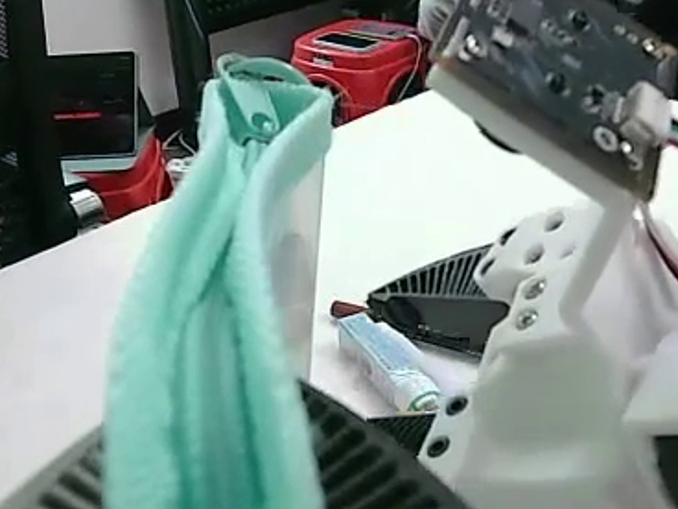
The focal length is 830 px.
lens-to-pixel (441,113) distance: 65 centimeters
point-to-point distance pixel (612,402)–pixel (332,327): 29 centimeters
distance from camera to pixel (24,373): 43 centimeters
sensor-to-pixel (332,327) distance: 44 centimeters
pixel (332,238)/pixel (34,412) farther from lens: pixel (332,238)
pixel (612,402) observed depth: 15 centimeters
